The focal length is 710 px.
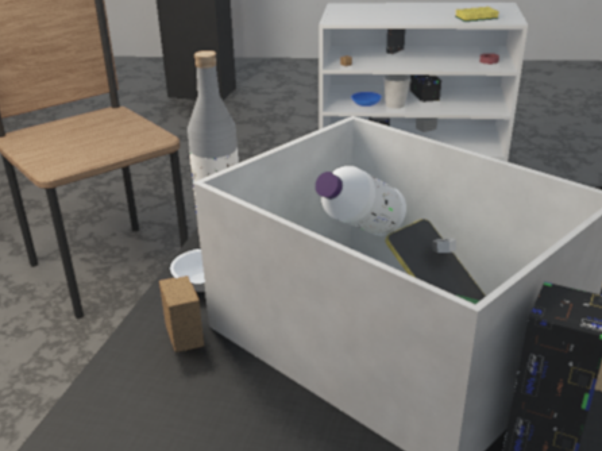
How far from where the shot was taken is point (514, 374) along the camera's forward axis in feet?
2.505

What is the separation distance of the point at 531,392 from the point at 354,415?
212 millimetres

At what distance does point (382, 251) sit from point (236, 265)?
1.027ft

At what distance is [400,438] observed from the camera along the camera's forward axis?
777 millimetres

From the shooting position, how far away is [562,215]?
877 millimetres

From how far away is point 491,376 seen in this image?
71.5 centimetres

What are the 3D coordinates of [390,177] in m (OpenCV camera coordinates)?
(0.130, -0.069, 1.049)

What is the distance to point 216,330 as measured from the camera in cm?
97.5

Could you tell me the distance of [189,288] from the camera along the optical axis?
93.5 cm

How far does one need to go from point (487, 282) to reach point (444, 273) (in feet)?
0.357

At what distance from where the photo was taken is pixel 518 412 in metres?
0.717

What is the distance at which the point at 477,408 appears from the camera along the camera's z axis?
0.716 m

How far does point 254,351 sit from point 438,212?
1.059 feet

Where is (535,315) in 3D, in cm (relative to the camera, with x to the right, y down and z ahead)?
(21.8, 8.4, 66.7)

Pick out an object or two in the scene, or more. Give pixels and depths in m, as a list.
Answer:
- box [181,313]: 0.911 m
- bottle [361,200]: 0.839 m
